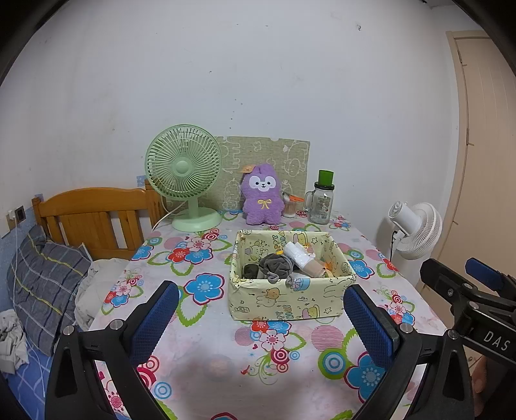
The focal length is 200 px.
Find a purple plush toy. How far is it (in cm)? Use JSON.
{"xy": [264, 204], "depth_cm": 63.8}
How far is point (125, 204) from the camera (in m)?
0.670
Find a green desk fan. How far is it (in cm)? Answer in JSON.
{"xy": [183, 158], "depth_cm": 46.1}
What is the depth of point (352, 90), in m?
0.608
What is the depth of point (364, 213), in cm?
85.0
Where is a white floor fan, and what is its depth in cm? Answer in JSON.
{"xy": [420, 223], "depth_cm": 67.4}
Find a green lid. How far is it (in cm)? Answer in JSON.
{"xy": [325, 175], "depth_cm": 62.1}
